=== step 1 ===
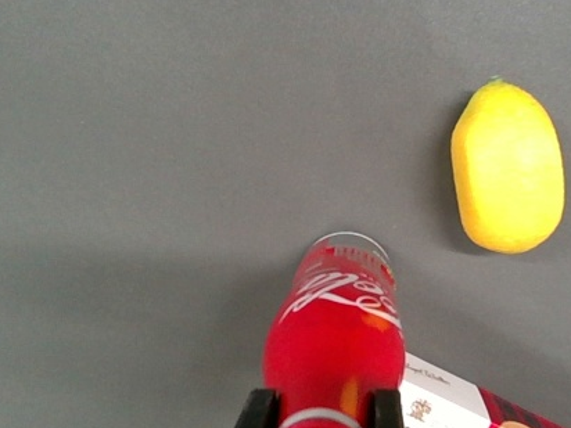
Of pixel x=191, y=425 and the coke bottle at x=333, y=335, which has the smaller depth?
Of the two, pixel x=191, y=425 and the coke bottle at x=333, y=335, the one nearest the camera is the coke bottle at x=333, y=335.
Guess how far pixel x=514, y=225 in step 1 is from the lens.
By my estimate, pixel x=514, y=225 in step 1 is 0.239 meters from the camera.
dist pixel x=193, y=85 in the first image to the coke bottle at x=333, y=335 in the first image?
The estimated distance from the coke bottle at x=333, y=335 in the first image to pixel x=193, y=85 in the first image is 0.172 meters.
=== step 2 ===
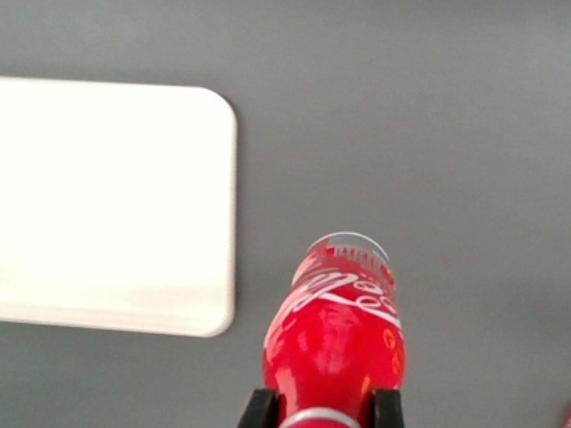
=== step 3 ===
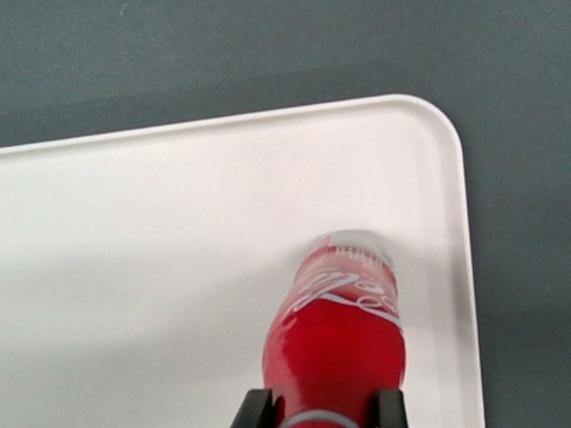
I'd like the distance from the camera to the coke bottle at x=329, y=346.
The coke bottle at x=329, y=346 appears at a camera distance of 0.161 meters.
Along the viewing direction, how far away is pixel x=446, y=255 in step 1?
The camera is separated from pixel x=446, y=255 in step 1 by 0.288 meters.
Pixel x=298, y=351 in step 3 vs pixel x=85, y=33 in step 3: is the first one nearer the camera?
yep
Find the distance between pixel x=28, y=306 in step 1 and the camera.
Along the camera's viewing axis, pixel x=28, y=306 in step 1 is 0.318 meters out.
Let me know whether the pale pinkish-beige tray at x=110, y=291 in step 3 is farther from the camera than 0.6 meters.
nope
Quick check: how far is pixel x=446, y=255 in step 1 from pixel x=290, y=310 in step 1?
Measured point to point, pixel x=446, y=255 in step 1 and pixel x=290, y=310 in step 1 are 0.133 meters apart.
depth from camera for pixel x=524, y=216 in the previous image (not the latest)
The depth of pixel x=524, y=216 in the previous image (not the latest) is 0.535 meters.
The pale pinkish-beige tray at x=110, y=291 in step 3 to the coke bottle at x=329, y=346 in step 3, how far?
Measured in 3D, the distance from the pale pinkish-beige tray at x=110, y=291 in step 3 to the coke bottle at x=329, y=346 in step 3 is 0.204 meters.
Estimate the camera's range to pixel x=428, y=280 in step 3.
The camera's distance to pixel x=428, y=280 in step 3 comes out to 0.298 meters.
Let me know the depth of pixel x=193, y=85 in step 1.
From where the picture was taken, pixel x=193, y=85 in step 1 is about 0.287 meters away.
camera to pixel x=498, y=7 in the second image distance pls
Relative to the camera, pixel x=498, y=7 in the second image sits at a depth of 0.515 meters.
